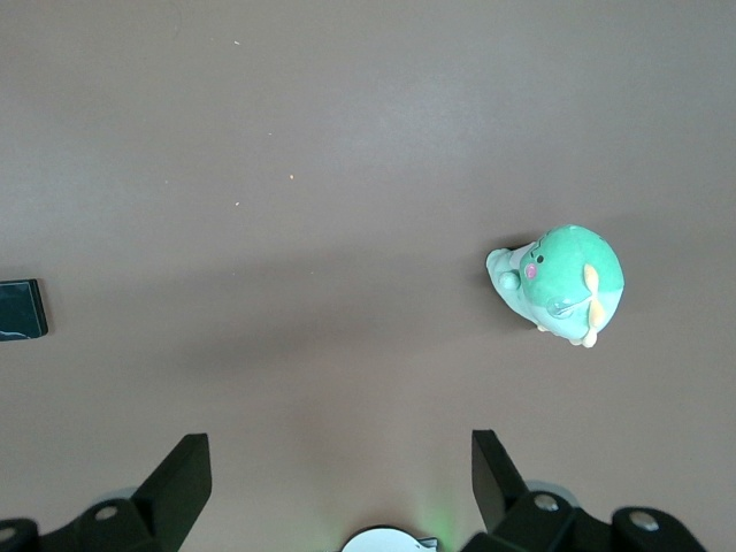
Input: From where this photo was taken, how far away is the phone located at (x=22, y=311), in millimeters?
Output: 616
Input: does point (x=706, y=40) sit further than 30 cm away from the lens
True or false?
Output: true
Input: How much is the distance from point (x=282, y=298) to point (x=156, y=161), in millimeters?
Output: 248
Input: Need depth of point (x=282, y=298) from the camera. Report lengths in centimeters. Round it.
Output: 63
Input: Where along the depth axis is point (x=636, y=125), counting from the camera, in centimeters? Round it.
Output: 59
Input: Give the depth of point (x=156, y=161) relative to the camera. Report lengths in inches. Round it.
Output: 23
